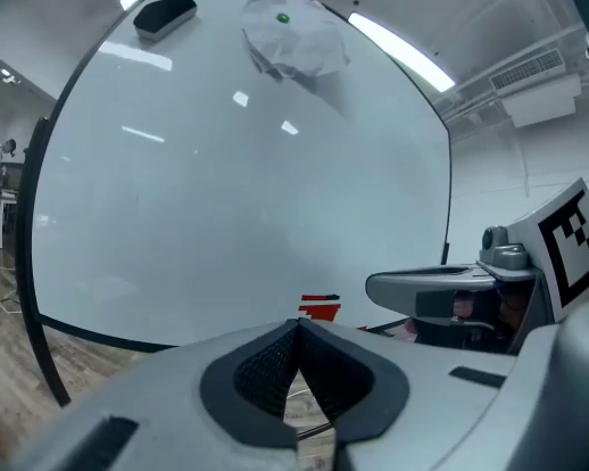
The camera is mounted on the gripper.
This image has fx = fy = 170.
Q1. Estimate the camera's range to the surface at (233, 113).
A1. 221 mm.

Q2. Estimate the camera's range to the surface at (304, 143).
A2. 280 mm.

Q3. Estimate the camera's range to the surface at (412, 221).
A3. 472 mm.

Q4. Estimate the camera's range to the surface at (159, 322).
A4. 207 mm.

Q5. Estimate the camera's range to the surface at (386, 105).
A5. 376 mm.

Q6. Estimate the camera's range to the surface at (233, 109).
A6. 220 mm.

